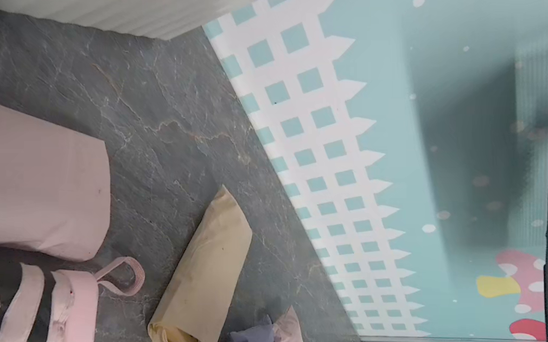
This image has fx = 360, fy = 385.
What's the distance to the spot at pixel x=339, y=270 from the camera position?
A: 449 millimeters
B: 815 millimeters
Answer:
B
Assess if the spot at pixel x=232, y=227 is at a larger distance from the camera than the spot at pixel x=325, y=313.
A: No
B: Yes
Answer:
A
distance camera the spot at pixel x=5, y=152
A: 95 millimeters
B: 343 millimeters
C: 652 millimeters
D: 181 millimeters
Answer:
D
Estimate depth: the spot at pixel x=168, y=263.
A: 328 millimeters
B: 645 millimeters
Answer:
A
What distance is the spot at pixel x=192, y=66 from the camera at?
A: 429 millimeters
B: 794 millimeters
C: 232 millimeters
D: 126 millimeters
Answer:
A
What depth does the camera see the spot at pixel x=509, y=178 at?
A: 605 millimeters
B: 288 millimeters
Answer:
A
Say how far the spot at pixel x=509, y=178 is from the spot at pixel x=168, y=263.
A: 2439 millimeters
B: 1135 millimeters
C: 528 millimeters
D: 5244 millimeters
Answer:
C
